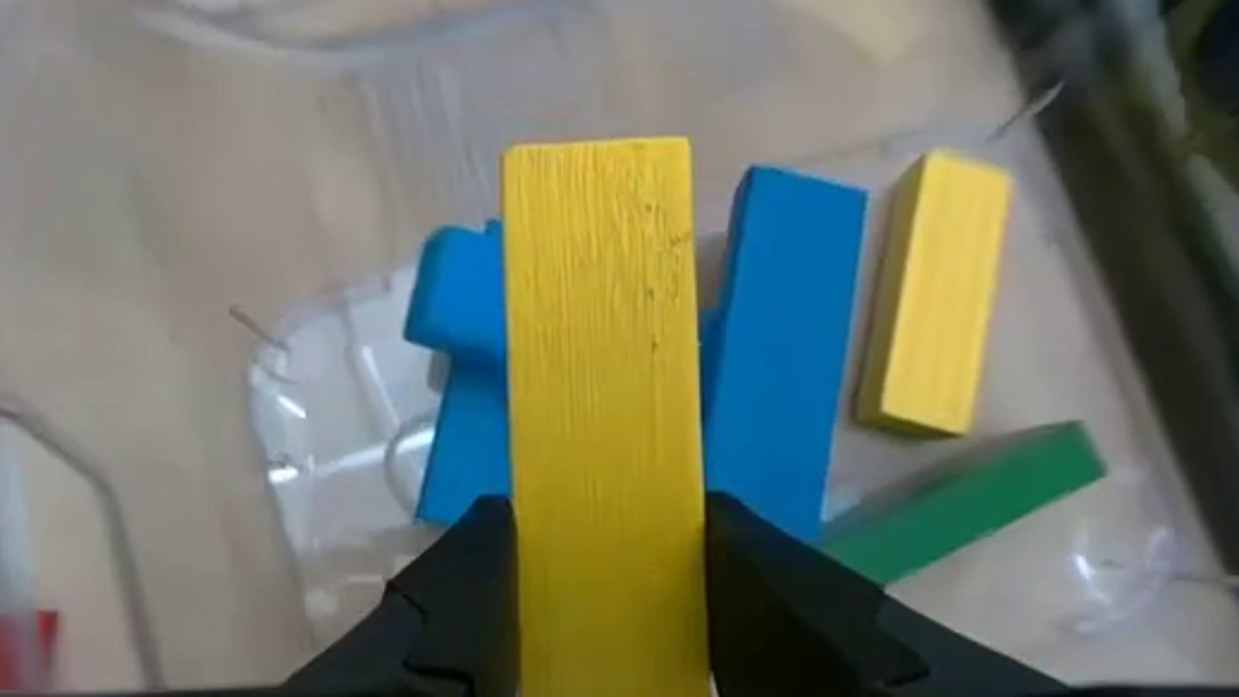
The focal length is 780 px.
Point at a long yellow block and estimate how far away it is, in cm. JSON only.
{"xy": [934, 290], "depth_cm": 19.6}
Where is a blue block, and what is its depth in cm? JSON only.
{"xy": [777, 344], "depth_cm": 17.9}
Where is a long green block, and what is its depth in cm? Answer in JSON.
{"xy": [994, 485], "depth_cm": 18.2}
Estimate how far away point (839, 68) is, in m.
0.229
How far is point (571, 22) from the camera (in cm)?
22.4
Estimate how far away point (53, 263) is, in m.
0.202
